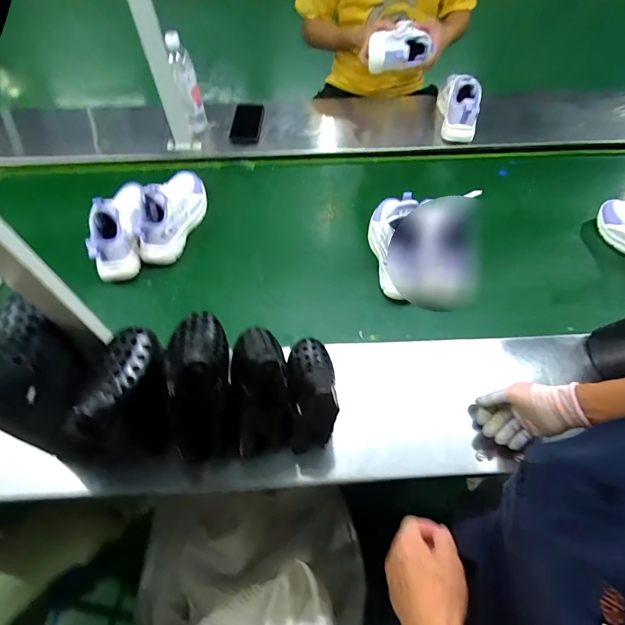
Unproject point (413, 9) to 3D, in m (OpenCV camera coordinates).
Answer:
(0.288, -0.865, 1.077)

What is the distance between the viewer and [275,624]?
0.812 metres

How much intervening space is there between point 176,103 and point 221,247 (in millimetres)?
396

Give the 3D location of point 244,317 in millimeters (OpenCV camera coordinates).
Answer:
(-137, 10, 758)

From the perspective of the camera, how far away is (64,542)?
0.968 m

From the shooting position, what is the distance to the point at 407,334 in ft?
2.396

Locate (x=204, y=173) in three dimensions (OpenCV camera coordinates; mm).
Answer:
(-280, -362, 982)

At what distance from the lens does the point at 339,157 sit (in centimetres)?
99.8

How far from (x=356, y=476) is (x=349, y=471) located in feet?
0.041

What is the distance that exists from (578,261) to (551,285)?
12.6cm

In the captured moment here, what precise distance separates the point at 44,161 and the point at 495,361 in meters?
1.183

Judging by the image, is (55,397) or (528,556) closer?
(528,556)

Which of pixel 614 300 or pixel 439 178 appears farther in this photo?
pixel 439 178

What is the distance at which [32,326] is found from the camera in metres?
0.460

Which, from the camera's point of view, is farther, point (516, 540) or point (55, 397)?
point (55, 397)

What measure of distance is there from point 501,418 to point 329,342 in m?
0.325

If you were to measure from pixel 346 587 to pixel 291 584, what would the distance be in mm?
237

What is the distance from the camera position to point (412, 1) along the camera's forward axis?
41.22 inches

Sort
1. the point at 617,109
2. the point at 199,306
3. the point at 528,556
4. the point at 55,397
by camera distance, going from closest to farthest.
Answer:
the point at 528,556
the point at 55,397
the point at 199,306
the point at 617,109

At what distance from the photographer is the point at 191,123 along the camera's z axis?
3.288 feet

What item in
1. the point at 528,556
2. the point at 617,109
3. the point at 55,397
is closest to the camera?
the point at 528,556

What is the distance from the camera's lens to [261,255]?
84.6 centimetres

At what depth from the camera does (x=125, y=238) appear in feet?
2.595
